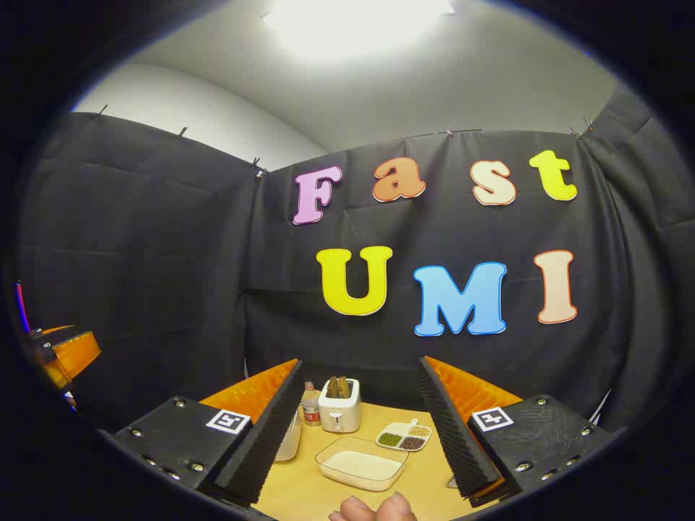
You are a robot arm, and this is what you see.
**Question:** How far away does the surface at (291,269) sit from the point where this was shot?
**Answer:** 1069 mm.

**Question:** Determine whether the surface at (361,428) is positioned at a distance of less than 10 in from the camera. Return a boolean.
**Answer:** False

